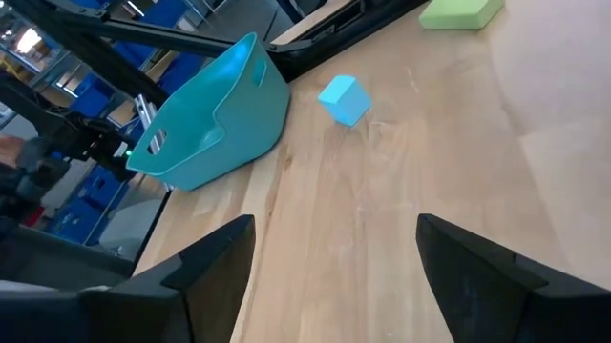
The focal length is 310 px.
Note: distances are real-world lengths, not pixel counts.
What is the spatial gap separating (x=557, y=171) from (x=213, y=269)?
0.165 m

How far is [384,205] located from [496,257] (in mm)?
131

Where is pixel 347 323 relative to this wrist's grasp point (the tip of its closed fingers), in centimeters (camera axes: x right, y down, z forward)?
(1.2, 6.6, 6.3)

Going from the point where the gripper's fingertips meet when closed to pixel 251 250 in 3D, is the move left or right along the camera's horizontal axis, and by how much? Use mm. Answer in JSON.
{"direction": "left", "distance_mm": 28}

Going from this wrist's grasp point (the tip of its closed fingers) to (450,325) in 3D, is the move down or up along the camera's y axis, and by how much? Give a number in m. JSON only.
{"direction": "down", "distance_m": 0.024}

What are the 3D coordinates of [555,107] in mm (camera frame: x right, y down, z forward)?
(136, -36, 168)

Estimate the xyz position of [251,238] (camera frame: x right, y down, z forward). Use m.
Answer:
(-0.018, 0.021, 0.100)

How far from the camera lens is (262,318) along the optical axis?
0.211 metres

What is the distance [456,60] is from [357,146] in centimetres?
10.0

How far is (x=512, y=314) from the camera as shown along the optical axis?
63mm

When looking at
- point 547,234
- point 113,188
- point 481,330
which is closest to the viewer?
point 481,330

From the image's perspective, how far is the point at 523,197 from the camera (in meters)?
0.152

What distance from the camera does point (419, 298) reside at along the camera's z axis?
6.11 inches

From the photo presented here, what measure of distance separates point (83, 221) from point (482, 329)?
330.6 cm

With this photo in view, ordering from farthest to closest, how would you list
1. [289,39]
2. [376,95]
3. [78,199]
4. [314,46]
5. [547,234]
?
[78,199] > [289,39] > [314,46] > [376,95] > [547,234]

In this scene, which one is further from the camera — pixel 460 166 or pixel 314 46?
pixel 314 46

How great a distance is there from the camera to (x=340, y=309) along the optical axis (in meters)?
0.179

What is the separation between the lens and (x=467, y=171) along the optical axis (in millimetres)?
179

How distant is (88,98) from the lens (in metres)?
2.898

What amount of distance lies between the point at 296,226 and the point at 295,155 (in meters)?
0.084

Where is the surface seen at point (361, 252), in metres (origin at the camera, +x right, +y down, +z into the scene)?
(0.034, 0.049, 0.193)

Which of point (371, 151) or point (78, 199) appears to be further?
point (78, 199)

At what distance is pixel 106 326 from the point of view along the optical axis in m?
0.039

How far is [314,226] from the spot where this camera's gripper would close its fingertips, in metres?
0.124

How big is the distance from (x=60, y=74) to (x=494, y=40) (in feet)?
12.552

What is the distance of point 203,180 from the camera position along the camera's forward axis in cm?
38.1

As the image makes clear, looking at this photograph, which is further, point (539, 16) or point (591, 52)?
point (539, 16)
